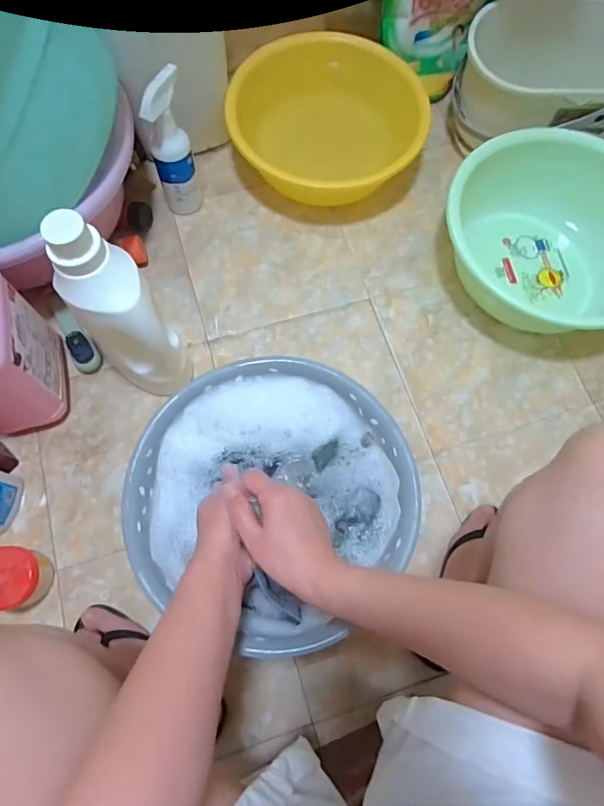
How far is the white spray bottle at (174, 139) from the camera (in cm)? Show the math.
Edges: (160, 70), (188, 215)
Actual size ≈ 22.0 cm
Size in pixels = √((188 − 160)² + (215 − 70)²) = 148 px
Focal length ≈ 480 px
Depth = focal length × actual size / size in pixels = 480 × 22.0 / 148 = 71.4 cm
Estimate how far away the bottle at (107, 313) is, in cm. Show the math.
Edges: (49, 213), (177, 390)
Actual size ≈ 27.3 cm
Size in pixels = √((177 − 49)² + (390 − 213)²) = 218 px
Depth = focal length × actual size / size in pixels = 480 × 27.3 / 218 = 60.1 cm
